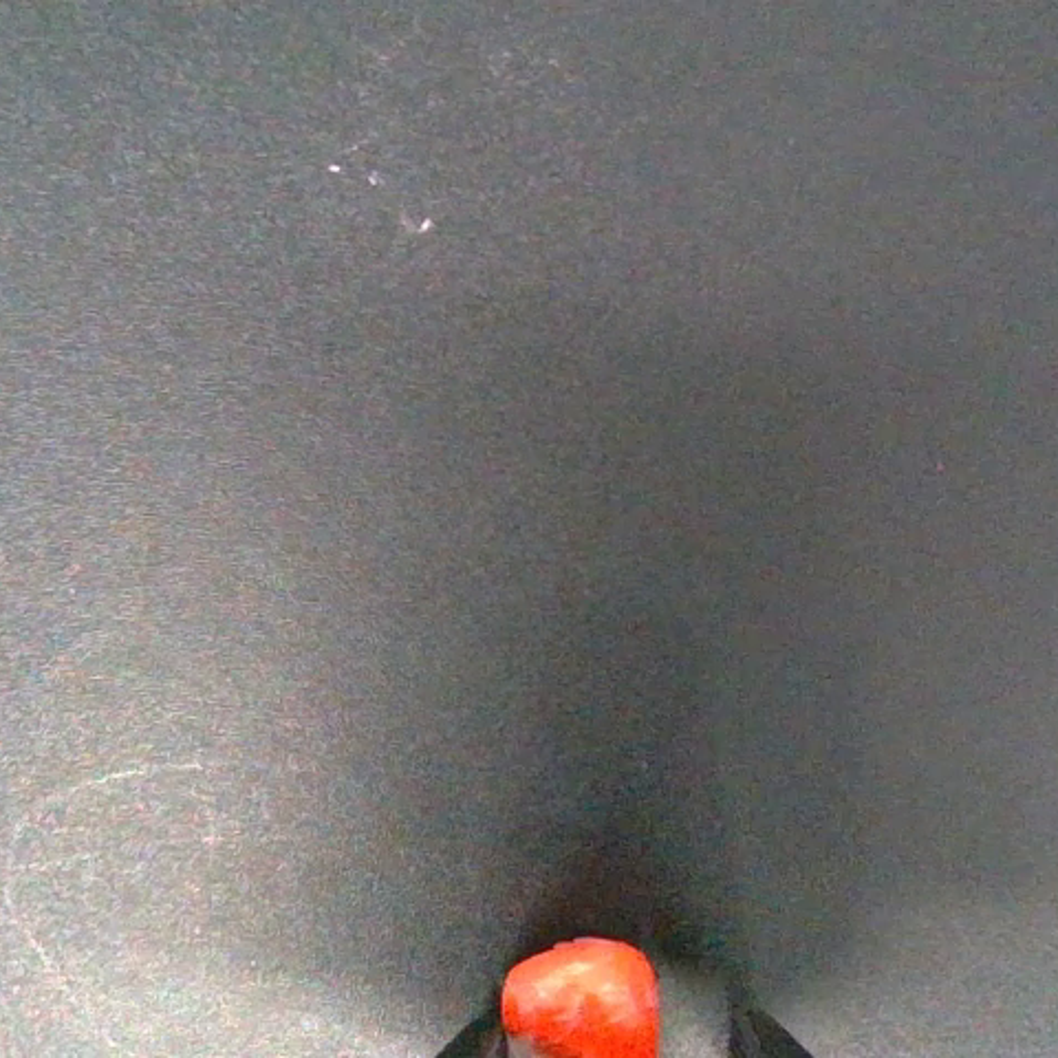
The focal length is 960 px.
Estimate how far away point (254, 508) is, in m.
0.100
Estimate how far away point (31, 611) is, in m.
0.100
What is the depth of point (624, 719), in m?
0.105
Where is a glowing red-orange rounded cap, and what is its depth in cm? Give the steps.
Pixel: (578, 1003)
Endpoints: (501, 997), (657, 997)
Apparent size = 657 - 501 = 156 px
Physical size ≈ 1.7 cm
Depth = focal length · physical size / apparent size = 960 · 1.7 / 156 = 10.5 cm
